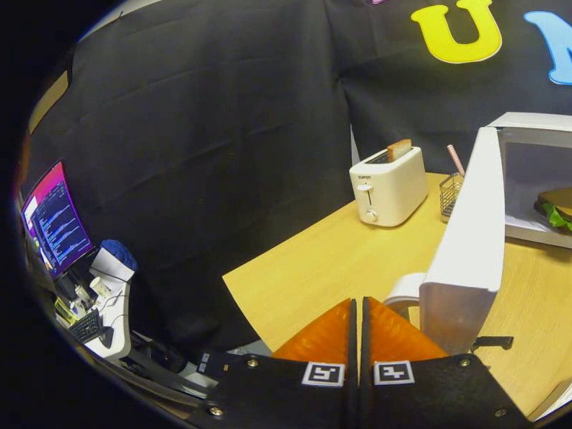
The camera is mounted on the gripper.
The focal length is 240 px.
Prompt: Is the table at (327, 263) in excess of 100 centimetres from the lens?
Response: no

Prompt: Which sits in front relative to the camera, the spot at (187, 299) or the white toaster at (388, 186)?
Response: the white toaster at (388, 186)

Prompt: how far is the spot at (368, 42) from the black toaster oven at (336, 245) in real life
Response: not found

